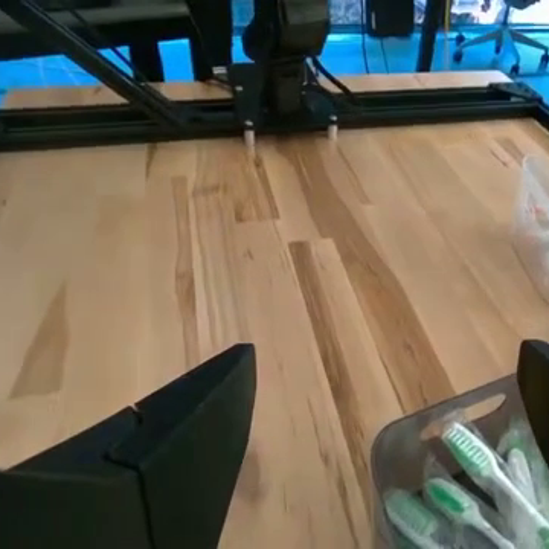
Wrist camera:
If the photo were mistakenly rotated 180 degrees and then flipped top-to-bottom, which side of centre would the toothbrush at x=450, y=497 be on, right or left? Answer: left
Which side of centre would the toothbrush at x=450, y=497 appear on in a copy of this photo wrongly mirrored left-to-right twice, right or left? Answer: right
